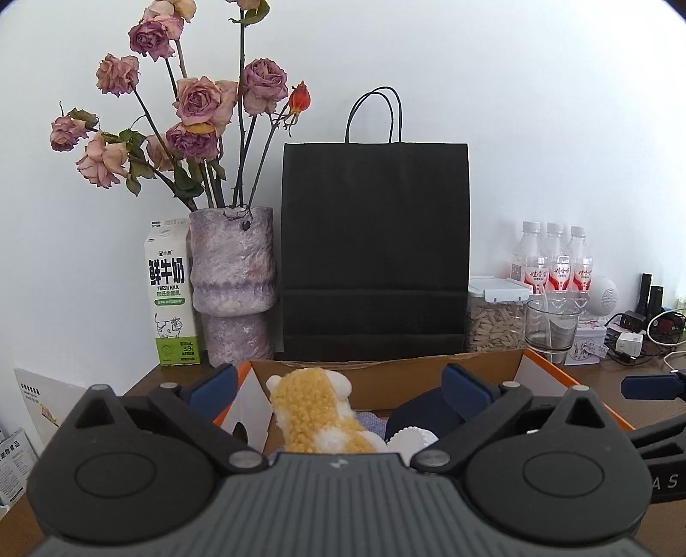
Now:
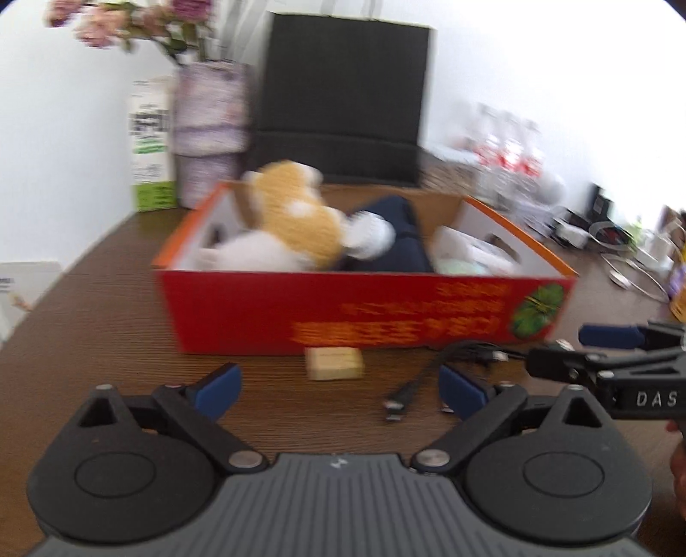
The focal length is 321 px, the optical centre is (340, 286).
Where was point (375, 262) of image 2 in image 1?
hidden
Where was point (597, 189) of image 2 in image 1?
[647, 277]
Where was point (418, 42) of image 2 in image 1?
[456, 164]
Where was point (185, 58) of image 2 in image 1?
[198, 201]
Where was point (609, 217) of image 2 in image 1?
[661, 306]
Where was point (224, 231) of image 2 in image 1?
[247, 429]
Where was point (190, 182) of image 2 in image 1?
[214, 342]
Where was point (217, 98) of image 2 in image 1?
[235, 252]
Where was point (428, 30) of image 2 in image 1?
[465, 147]
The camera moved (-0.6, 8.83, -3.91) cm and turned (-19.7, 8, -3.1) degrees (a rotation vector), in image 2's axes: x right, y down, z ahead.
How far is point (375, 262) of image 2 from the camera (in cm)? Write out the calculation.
Same point in image 1: hidden, so can't triangulate
Depth ~ 25.6 cm
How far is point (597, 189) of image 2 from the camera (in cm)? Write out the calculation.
Same point in image 1: (647, 277)
Lens distortion: too large to triangulate
Depth ~ 61.6 cm
